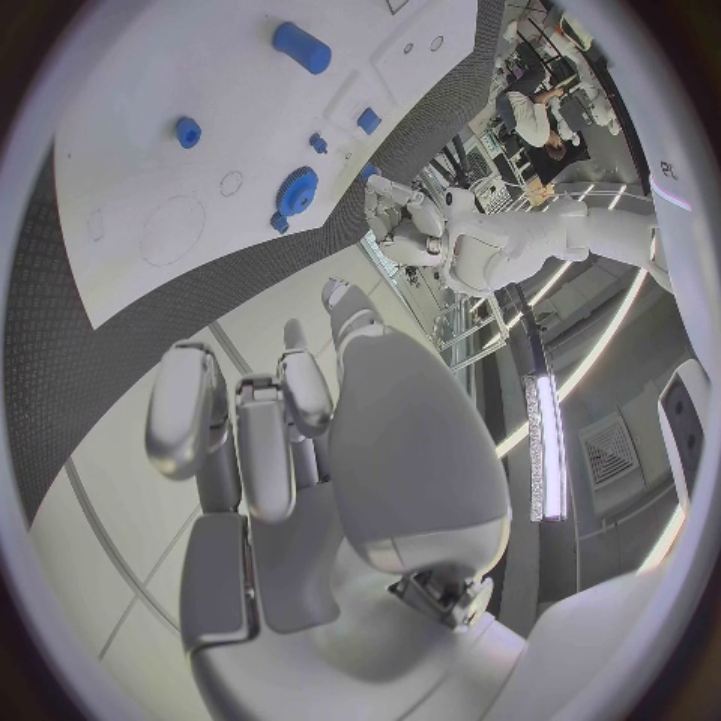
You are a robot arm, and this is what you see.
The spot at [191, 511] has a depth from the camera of 744mm.
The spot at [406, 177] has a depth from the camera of 507mm.
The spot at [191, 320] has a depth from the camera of 257mm.
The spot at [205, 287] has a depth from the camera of 234mm.
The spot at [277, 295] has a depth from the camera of 1070mm.
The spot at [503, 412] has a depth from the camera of 2121mm.
